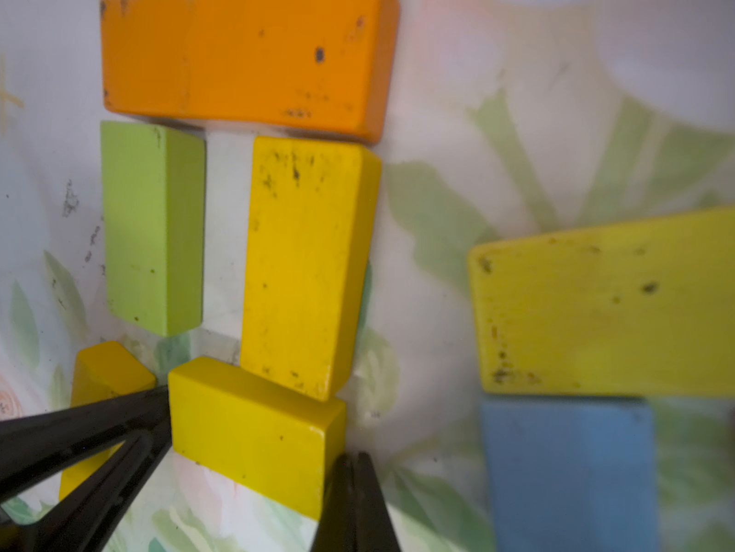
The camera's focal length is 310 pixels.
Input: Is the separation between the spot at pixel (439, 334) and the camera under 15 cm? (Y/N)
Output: Y
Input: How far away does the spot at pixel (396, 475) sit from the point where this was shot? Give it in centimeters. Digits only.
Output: 9.3
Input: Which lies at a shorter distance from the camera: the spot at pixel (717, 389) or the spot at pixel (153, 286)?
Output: spot at pixel (717, 389)
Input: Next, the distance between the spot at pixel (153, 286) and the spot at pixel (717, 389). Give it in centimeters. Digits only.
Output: 13.4
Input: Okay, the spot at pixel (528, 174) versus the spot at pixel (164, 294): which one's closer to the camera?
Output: spot at pixel (528, 174)
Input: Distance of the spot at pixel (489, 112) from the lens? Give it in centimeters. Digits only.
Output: 7.0
